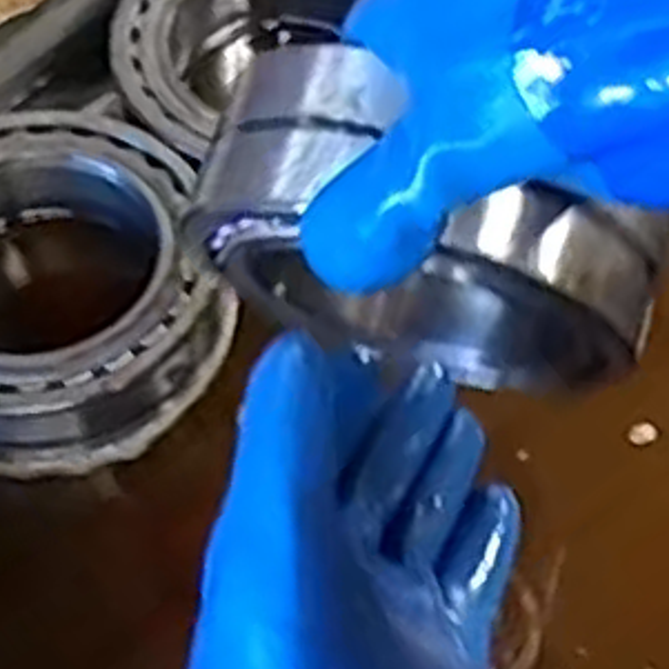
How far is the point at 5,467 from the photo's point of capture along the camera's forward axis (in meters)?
0.607

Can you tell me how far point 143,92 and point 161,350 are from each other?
14.5cm

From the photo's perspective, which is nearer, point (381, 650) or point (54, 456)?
point (381, 650)

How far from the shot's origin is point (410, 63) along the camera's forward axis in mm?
391

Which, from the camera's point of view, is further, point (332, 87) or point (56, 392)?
point (56, 392)

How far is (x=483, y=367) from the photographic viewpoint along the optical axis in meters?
0.525

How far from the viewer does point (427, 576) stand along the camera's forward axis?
0.429 meters

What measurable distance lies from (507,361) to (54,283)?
0.860 feet

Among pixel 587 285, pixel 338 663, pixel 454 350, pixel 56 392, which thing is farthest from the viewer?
pixel 56 392

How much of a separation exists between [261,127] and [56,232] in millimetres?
240

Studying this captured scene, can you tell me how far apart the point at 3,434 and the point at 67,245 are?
107 mm

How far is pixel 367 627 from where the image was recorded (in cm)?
35.6

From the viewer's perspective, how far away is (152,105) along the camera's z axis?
659mm

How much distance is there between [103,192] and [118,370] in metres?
0.103

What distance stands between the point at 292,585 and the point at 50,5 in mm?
445

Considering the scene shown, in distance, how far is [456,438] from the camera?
47.2 cm

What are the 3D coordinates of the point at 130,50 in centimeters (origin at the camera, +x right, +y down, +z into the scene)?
(-10.3, -14.3, 68.0)

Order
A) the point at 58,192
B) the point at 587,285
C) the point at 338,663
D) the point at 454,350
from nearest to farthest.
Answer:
the point at 338,663 → the point at 587,285 → the point at 454,350 → the point at 58,192

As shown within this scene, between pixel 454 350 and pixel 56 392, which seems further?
pixel 56 392

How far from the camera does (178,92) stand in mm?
661

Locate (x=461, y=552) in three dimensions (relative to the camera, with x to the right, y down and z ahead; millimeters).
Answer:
(43, 74, 448)

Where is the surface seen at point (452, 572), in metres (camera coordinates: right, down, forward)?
(0.039, 0.079, 0.439)

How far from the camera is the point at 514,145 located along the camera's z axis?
361 mm
